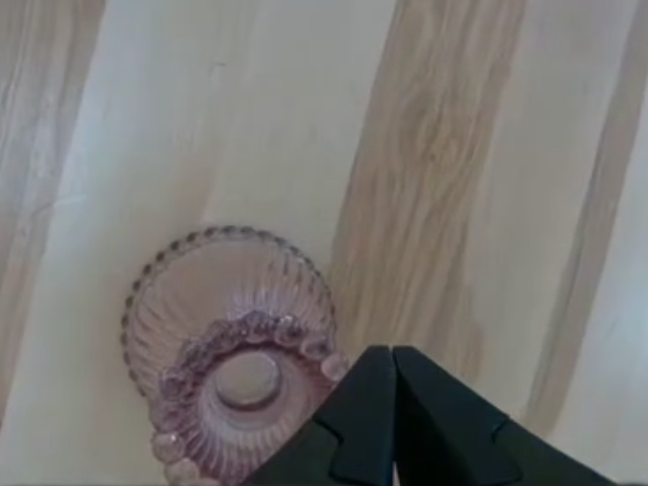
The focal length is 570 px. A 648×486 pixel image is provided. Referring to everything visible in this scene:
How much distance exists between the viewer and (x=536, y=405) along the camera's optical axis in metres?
0.229

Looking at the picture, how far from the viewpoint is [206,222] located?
200 millimetres

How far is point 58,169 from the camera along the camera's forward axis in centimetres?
19.0

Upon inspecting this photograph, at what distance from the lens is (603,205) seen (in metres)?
0.234

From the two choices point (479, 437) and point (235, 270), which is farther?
point (235, 270)

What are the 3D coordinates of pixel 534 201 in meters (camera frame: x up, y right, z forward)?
(0.016, 0.084, 0.227)

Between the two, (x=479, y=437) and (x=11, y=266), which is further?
(x=11, y=266)

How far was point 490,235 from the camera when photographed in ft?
0.733

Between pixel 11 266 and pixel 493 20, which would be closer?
pixel 11 266

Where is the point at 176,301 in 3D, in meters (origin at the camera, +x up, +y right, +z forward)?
(-0.020, -0.048, 0.190)

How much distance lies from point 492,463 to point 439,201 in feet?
0.540

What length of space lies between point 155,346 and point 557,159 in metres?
0.170

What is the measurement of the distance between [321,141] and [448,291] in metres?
0.075

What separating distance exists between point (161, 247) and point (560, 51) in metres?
0.172

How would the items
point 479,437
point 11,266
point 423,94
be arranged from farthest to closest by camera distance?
point 423,94, point 11,266, point 479,437

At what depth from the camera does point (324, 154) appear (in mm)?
209

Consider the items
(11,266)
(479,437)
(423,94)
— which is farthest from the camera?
(423,94)

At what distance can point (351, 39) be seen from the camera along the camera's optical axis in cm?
21.1

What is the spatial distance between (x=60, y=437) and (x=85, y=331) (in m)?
0.037

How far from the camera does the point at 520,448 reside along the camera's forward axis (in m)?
0.065

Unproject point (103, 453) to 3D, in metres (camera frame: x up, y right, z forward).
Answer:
(-0.072, -0.076, 0.193)

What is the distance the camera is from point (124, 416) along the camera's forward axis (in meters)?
0.195

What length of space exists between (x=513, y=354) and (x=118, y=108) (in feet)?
0.568
